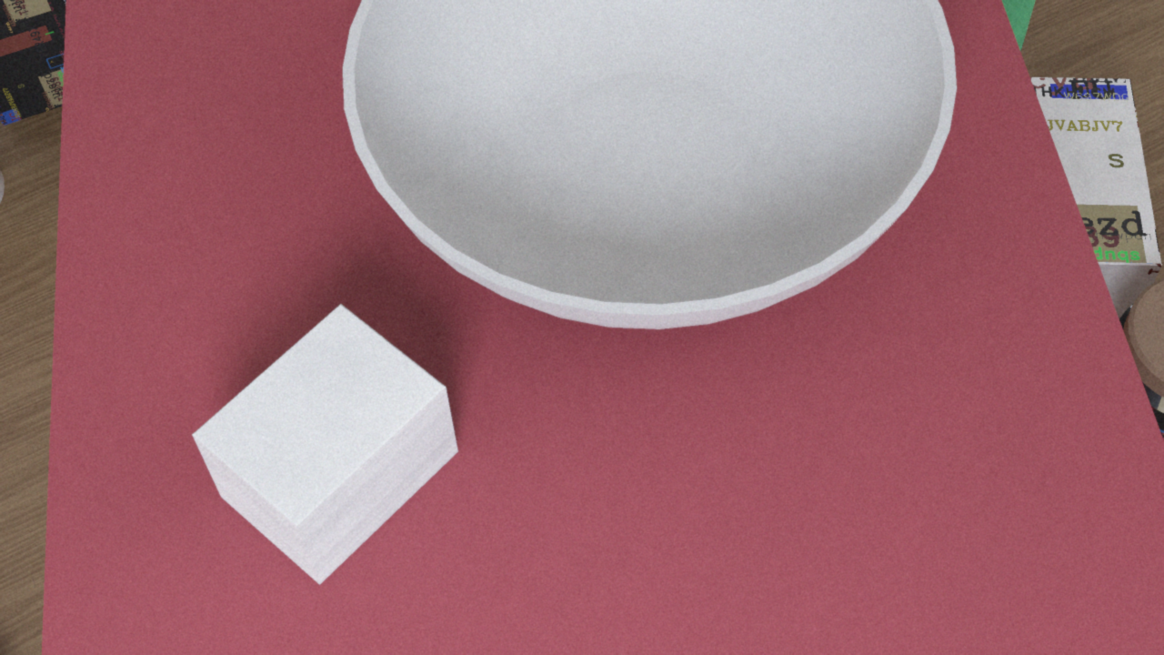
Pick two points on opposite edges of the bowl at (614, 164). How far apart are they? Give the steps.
Actual size ≈ 14.2 cm
Opposite edges: (364, 164), (935, 164)
Size in pixels = 935 - 364 = 571 px
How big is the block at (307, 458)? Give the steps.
Actual size ≈ 5.6 cm
Opposite edges: (246, 518), (411, 360)
Size in pixels = sqrt((411 - 246)^2 + (518 - 360)^2) = 228 px
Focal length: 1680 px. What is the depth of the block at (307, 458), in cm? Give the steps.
Depth = focal length * actual size / size in pixels = 1680 * 5.6 / 228 = 41.3 cm
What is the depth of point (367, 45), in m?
0.448
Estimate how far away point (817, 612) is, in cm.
40.3
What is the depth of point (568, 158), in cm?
47.3
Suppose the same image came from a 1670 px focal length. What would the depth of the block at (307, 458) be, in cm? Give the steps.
Depth = focal length * actual size / size in pixels = 1670 * 5.6 / 228 = 41.0 cm
